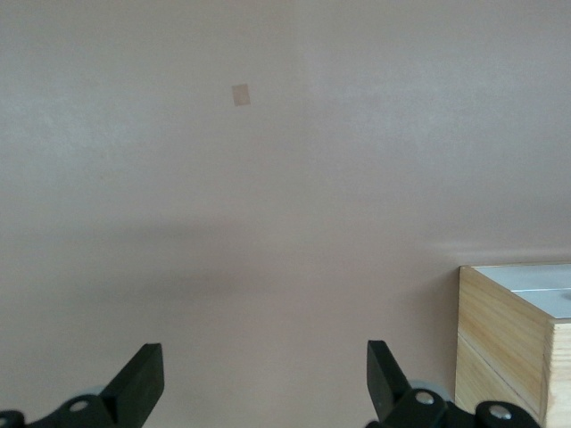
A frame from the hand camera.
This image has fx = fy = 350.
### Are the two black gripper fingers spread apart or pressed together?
The two black gripper fingers are spread apart.

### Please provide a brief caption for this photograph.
Wooden box near black gripper fingers

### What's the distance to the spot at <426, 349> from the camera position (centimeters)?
58.3cm or so.

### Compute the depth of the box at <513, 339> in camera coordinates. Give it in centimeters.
The box at <513, 339> sits about 42.1cm away.

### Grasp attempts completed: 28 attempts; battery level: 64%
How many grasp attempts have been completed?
A total of 28 grasp attempts have been completed.

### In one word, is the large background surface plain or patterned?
Plain

